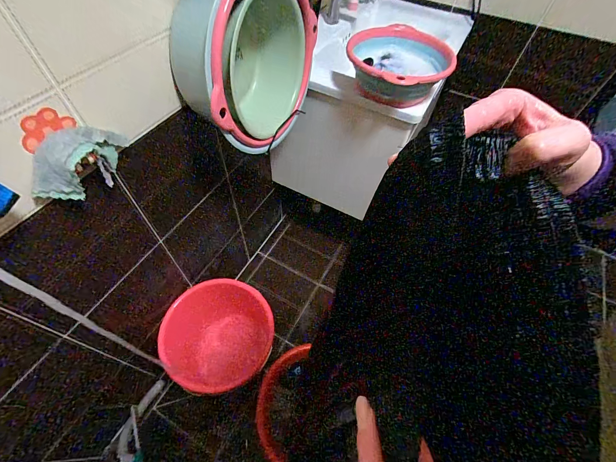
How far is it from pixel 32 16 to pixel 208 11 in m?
0.30

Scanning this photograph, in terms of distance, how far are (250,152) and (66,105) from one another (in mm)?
353

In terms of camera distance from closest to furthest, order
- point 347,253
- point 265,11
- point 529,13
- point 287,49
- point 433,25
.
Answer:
point 265,11 < point 287,49 < point 529,13 < point 433,25 < point 347,253

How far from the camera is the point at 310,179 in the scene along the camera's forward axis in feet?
4.01

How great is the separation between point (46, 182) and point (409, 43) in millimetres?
901

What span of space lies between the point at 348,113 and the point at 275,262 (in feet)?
2.66

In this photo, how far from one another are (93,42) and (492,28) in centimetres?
119.1

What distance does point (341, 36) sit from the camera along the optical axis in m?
1.05

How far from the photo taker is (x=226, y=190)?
1078 millimetres

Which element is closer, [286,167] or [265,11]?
[265,11]

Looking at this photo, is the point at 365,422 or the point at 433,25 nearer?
the point at 365,422

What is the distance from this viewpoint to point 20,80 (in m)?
0.44

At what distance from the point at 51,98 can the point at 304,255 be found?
1122mm

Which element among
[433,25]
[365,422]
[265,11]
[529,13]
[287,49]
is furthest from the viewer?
[433,25]

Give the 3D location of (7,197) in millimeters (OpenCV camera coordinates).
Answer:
(-419, -47, 417)

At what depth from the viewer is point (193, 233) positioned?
3.662 ft

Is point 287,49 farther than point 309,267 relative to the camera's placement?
No

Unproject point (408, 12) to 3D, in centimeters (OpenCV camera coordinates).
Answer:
(40.6, -88.0, 120.4)

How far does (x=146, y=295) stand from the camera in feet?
3.30

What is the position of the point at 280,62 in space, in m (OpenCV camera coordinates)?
(-0.087, -0.527, 0.936)

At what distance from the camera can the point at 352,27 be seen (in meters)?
1.05

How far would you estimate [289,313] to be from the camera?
1.43m

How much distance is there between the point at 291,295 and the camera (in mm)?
1454
